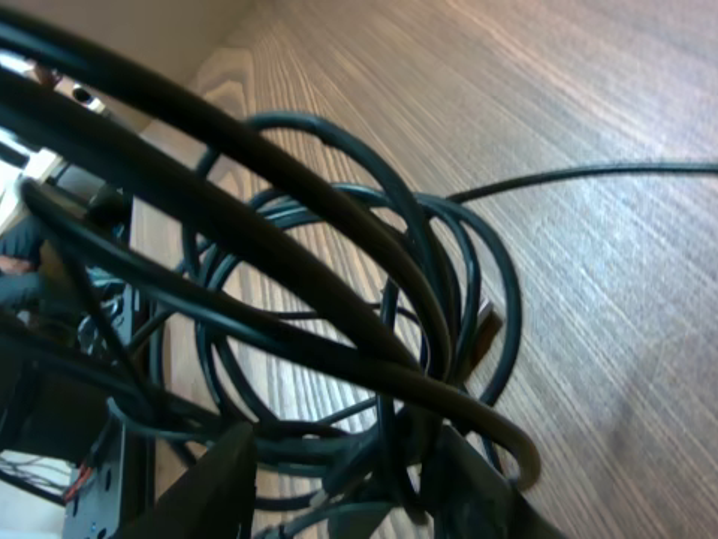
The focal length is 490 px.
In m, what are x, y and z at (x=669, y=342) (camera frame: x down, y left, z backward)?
(0.026, -0.113, -0.179)

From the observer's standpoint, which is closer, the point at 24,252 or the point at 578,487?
the point at 578,487

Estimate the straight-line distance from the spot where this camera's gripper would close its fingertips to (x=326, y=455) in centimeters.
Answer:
1.5

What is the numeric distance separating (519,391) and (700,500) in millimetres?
68

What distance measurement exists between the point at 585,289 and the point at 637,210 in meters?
0.041

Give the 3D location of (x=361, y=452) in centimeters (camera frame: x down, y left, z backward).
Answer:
(3.8, 0.0, -9.9)

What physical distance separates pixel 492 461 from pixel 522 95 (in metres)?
0.200

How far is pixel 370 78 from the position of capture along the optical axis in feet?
1.285

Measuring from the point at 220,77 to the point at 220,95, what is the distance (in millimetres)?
47

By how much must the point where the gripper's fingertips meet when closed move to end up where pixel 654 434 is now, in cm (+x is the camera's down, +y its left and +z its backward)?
(2.2, -10.5, -7.4)

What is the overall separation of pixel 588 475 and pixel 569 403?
0.026 metres

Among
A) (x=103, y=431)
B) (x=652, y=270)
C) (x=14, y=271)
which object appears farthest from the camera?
(x=14, y=271)

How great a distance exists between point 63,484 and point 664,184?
0.395 m

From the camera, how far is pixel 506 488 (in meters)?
0.067

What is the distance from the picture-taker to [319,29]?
0.499 meters

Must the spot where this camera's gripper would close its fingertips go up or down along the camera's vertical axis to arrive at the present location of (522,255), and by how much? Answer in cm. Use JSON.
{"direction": "up", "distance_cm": 4.1}

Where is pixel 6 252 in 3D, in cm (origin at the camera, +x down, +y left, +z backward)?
(-7.3, 149.3, -199.5)

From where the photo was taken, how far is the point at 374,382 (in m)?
0.074

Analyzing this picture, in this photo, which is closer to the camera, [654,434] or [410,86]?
[654,434]

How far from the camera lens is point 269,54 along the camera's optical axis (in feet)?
1.823

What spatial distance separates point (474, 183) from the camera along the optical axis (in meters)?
0.272

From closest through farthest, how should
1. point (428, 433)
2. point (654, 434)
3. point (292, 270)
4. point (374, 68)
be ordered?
point (292, 270) < point (428, 433) < point (654, 434) < point (374, 68)

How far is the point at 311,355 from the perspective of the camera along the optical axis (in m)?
0.070

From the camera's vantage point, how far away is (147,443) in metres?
0.348

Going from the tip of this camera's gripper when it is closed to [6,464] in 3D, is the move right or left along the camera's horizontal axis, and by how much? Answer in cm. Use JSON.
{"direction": "left", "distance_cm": 22.2}

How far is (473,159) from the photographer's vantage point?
28.0cm

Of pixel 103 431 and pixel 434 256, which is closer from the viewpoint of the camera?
pixel 434 256
